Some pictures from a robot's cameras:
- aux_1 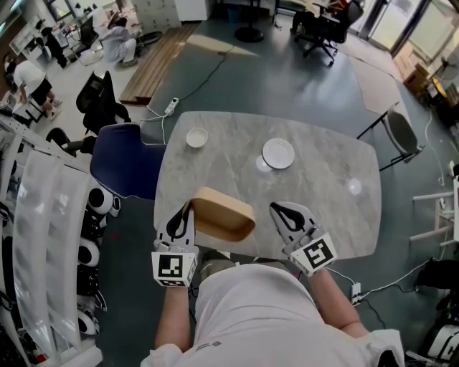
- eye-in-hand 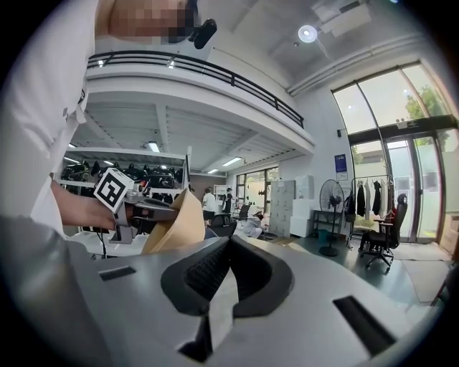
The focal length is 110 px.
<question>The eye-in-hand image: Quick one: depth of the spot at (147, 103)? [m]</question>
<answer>Approximately 1.38 m</answer>
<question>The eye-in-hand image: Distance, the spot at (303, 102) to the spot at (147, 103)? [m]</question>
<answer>Approximately 4.60 m</answer>
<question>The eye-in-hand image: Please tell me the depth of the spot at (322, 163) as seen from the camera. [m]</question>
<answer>Approximately 2.48 m</answer>
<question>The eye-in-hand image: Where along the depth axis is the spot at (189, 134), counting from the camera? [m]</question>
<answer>Approximately 2.59 m</answer>
